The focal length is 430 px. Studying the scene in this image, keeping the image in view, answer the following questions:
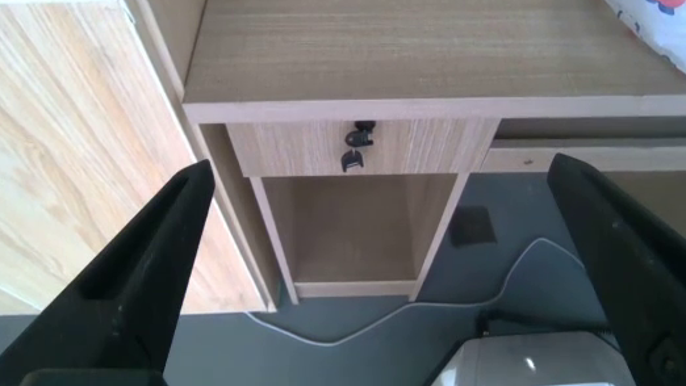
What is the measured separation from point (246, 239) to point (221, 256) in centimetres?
6.9

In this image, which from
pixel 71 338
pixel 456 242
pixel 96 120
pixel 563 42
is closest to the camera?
pixel 71 338

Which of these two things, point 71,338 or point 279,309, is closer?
point 71,338

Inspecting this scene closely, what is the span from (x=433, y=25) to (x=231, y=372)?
0.84 meters

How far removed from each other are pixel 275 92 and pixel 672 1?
35.5 centimetres

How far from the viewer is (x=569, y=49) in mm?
454

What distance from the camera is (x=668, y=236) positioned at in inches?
3.73

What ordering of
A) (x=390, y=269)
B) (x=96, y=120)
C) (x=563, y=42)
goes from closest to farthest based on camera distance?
(x=96, y=120) < (x=563, y=42) < (x=390, y=269)

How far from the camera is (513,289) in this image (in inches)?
41.40

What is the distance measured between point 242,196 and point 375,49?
12.11 inches

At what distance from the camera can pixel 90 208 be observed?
1.876 ft

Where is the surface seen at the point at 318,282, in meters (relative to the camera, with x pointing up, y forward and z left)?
(-0.200, 0.947, 0.052)

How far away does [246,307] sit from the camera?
966 millimetres

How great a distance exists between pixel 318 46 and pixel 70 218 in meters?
0.42

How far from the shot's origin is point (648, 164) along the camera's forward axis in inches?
21.73

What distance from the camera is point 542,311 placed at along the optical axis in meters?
1.02

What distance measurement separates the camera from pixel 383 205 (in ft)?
3.40

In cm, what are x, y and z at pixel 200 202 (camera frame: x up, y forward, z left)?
(-0.3, 12.1, 4.0)

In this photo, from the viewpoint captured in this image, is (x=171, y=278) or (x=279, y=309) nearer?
(x=171, y=278)

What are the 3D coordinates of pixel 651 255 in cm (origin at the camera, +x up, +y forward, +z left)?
(-1.3, 9.1, -6.5)

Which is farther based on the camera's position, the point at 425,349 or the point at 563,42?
the point at 425,349

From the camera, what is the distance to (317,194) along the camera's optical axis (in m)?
1.05

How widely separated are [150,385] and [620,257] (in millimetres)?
100
